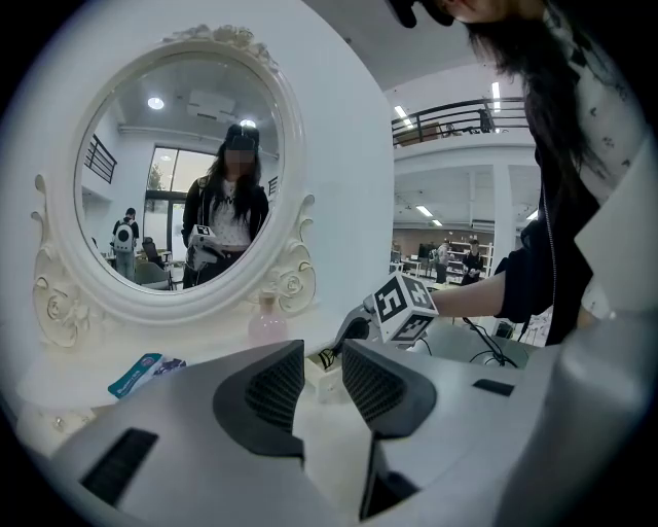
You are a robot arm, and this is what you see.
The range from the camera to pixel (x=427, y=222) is 439 centimeters.
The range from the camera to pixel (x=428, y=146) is 191 centimeters.
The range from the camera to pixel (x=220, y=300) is 26 centimeters.
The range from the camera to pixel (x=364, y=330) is 27 centimeters.
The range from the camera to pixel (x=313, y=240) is 41 centimeters.
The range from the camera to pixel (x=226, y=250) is 29 centimeters.
